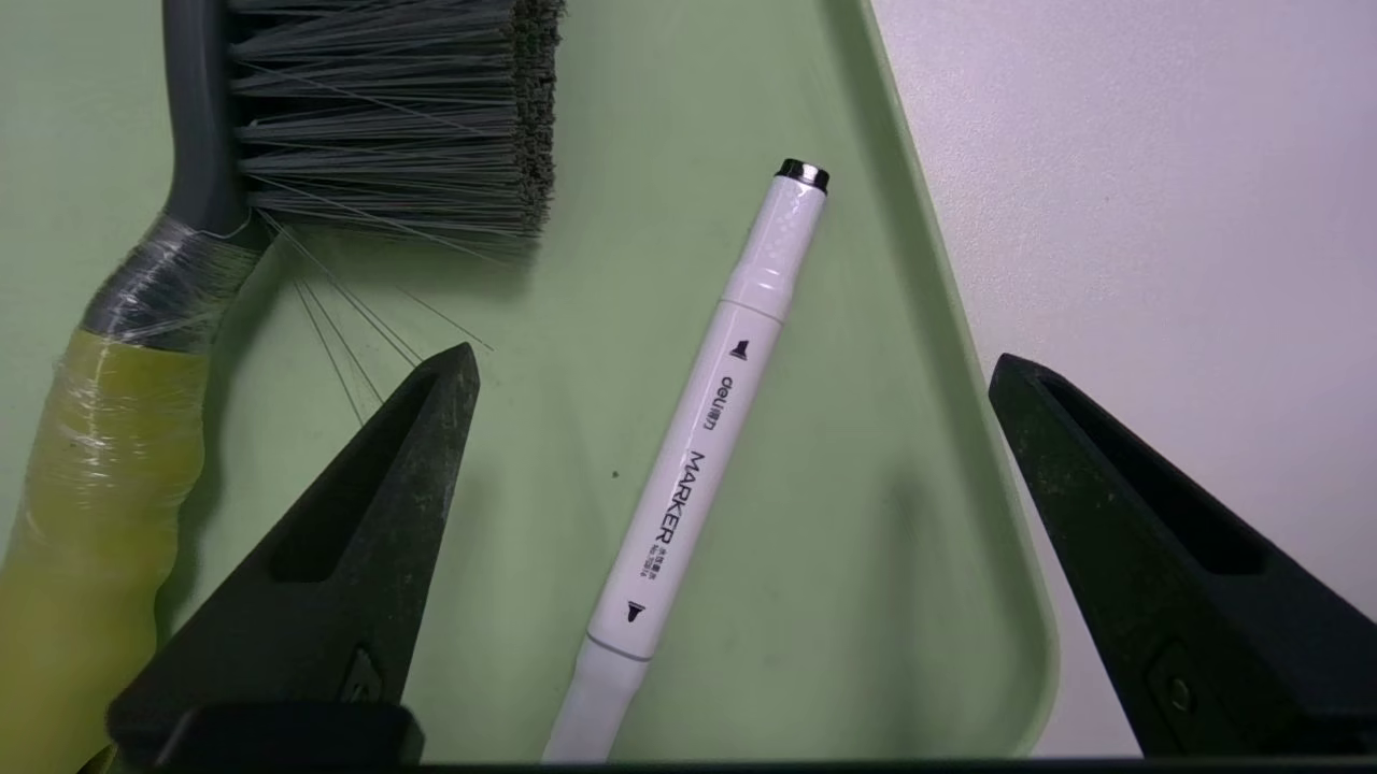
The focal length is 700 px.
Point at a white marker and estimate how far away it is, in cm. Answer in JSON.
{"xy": [638, 592], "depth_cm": 14.9}
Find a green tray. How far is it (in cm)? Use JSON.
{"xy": [857, 646], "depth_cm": 16.2}
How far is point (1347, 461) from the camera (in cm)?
16.1
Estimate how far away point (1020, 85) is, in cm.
16.8
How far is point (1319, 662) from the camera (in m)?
0.064
